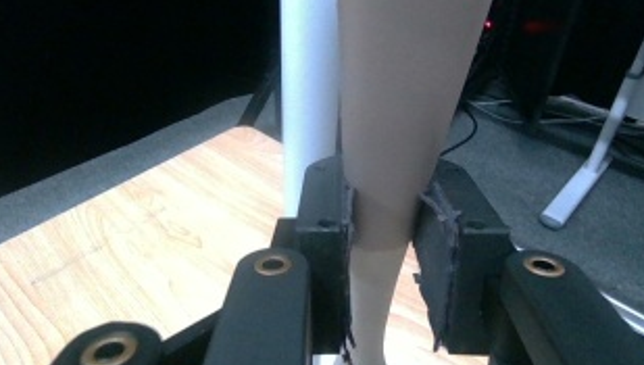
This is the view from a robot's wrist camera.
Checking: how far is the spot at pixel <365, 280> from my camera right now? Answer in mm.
approximately 107mm

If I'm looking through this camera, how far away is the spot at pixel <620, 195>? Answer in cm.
approximately 148cm

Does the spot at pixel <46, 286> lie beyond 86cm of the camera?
no

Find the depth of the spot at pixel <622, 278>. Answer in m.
approximately 1.20m

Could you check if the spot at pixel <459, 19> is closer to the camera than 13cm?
yes

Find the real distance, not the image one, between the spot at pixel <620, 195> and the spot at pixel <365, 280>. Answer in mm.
approximately 1691mm

